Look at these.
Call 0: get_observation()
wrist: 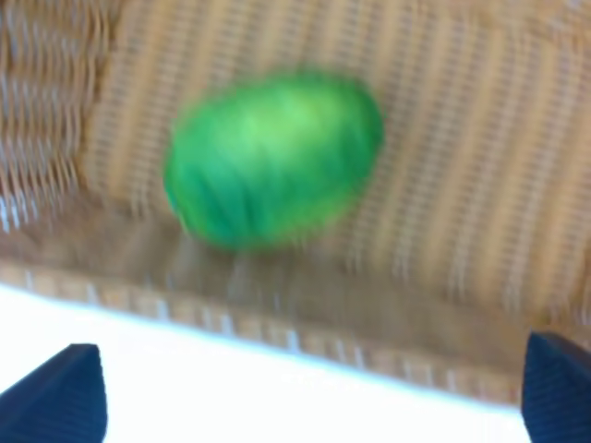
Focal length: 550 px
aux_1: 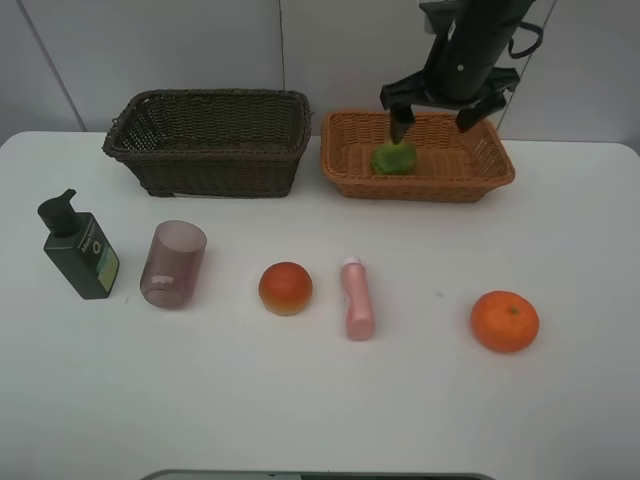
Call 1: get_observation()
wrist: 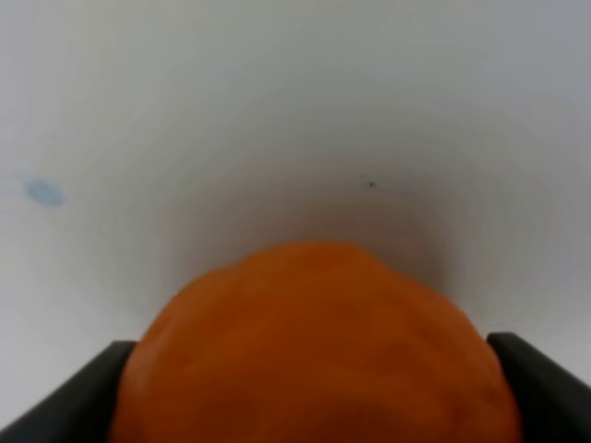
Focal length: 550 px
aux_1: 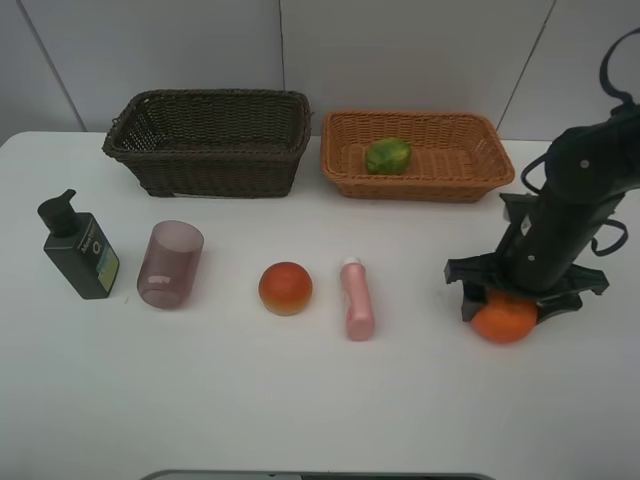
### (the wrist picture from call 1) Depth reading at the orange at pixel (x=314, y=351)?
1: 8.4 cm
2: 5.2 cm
1: 8.4 cm

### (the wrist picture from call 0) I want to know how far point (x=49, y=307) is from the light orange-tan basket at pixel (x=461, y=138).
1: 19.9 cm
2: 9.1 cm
1: 19.9 cm

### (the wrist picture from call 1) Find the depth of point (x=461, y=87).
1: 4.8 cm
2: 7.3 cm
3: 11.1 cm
3: 11.1 cm

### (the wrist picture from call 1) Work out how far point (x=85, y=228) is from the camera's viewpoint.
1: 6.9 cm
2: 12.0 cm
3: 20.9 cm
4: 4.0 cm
2: 12.0 cm

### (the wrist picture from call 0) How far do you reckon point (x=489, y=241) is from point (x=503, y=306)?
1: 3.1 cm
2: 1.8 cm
1: 3.1 cm

